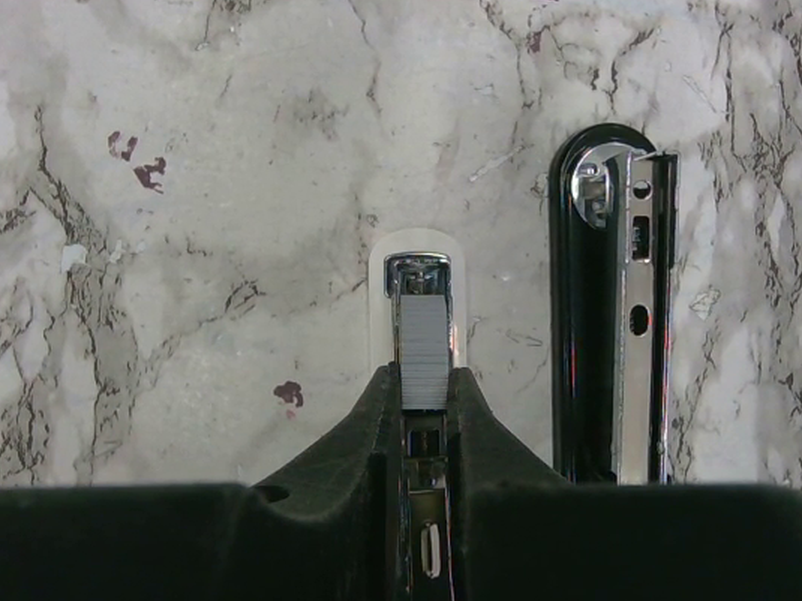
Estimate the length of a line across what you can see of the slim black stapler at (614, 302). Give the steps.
True span ≈ 3.8 cm
Edges: (550, 301), (670, 304)
Span in pixels = √((670 − 550)² + (304 − 301)²) = 120 px
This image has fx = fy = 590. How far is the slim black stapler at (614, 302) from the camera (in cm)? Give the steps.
Distance from the camera = focal length × true span ÷ span in pixels = 590 × 3.8 ÷ 120 = 18.7 cm
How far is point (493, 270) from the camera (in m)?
0.191
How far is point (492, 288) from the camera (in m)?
0.192
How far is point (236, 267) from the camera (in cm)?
18.1
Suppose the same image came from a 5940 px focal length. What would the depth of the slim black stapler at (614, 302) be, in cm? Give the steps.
Distance from the camera = focal length × true span ÷ span in pixels = 5940 × 3.8 ÷ 120 = 188.1 cm
